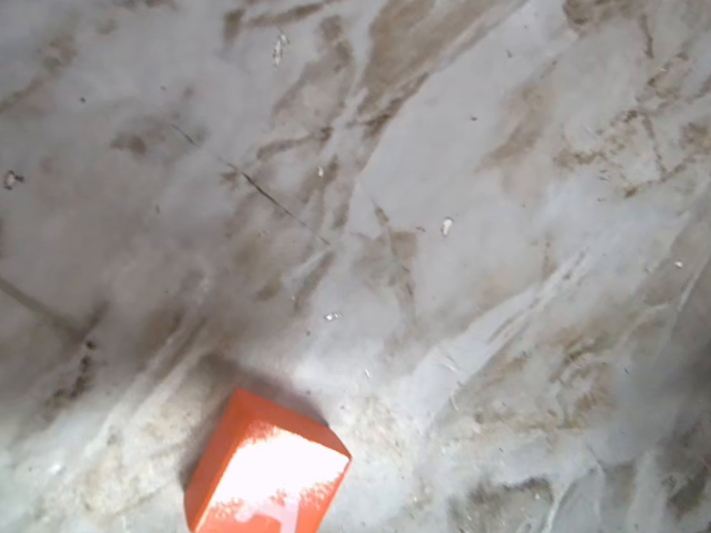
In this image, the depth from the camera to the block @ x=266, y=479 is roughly 128 millimetres.
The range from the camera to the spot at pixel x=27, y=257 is 111 millimetres.
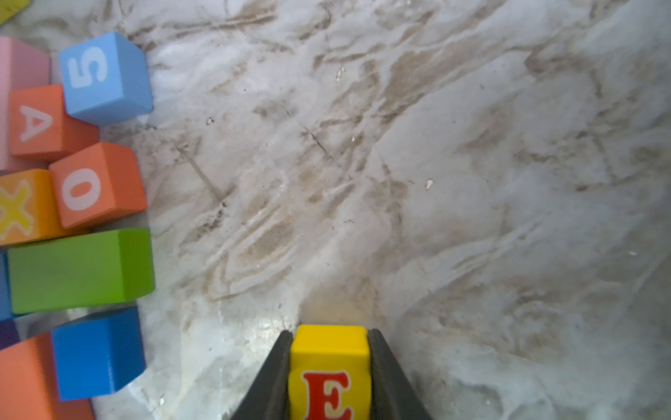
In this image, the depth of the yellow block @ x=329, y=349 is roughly 81 millimetres.
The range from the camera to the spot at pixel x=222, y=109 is 111 millimetres.
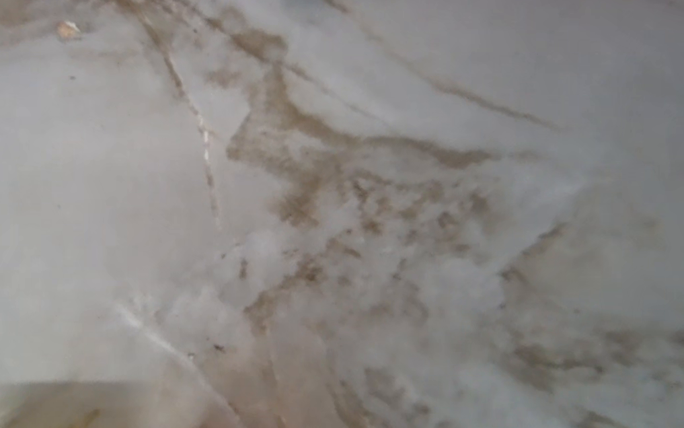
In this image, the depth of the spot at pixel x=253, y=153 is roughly 109 millimetres.
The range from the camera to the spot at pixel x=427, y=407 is 105 millimetres.
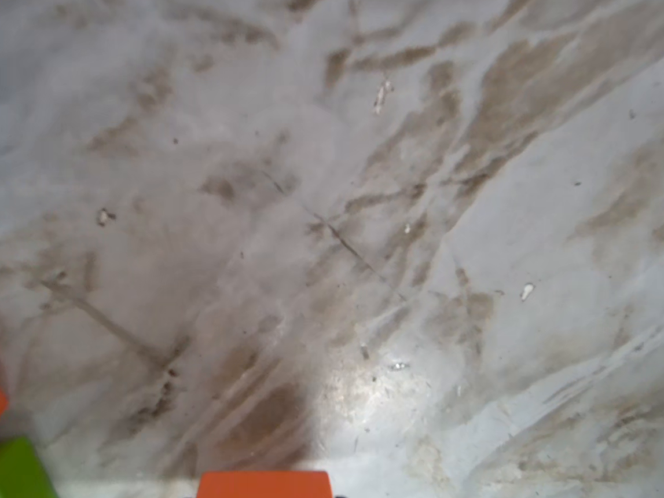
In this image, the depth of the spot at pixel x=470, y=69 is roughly 94 millimetres.
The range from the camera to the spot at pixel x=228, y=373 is 93 millimetres.
